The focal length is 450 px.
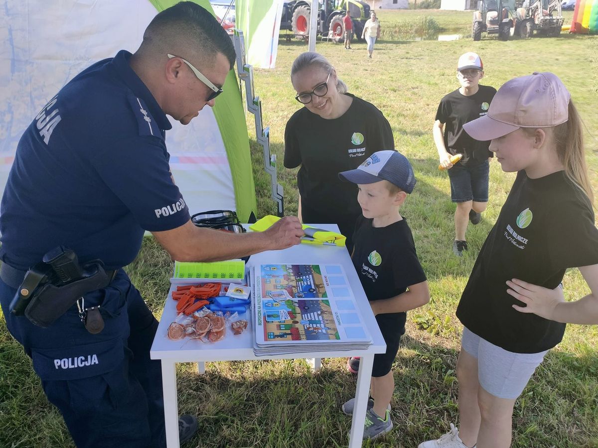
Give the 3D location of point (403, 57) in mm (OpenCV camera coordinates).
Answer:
(3765, -5984, 16094)

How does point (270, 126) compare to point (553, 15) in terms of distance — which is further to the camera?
point (553, 15)

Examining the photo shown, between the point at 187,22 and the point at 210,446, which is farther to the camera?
the point at 210,446

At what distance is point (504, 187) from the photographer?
559 cm

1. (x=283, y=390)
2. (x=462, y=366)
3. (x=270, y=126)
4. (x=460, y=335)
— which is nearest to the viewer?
(x=462, y=366)

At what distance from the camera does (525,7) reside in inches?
712

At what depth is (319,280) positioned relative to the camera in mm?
1990

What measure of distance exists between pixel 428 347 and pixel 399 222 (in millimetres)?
1406

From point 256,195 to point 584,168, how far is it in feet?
12.8

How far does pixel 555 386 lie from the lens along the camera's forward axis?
275 cm

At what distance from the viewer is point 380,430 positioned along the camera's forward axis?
2.38m

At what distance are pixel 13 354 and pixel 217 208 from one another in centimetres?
210

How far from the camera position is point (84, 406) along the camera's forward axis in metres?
1.70

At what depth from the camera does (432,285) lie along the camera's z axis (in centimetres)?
364

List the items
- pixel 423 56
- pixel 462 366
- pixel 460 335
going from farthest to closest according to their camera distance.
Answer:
pixel 423 56 → pixel 460 335 → pixel 462 366

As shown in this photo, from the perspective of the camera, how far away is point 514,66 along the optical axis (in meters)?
13.7

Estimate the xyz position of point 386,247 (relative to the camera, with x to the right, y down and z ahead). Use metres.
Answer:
(0.39, 0.10, 1.98)

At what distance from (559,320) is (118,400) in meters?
1.66

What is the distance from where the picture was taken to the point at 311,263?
7.06ft

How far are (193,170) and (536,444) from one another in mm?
3402

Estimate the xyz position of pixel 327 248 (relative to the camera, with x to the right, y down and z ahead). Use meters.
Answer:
(0.15, 0.13, 2.33)

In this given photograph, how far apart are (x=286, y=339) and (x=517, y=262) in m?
0.91

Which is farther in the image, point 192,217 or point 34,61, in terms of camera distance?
point 34,61
